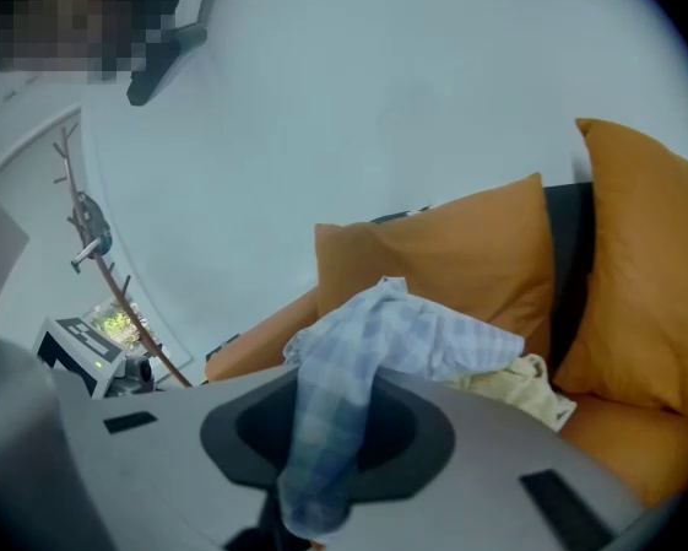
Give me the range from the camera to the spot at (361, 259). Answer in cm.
36.6 centimeters.

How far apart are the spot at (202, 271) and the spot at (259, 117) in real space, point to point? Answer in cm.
Close to 94.5 centimeters.

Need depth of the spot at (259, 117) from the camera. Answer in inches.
Maybe 28.8 inches.

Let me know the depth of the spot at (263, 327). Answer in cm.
About 44.3 centimeters from the camera.

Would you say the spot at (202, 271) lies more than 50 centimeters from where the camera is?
yep

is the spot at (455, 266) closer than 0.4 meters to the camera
yep

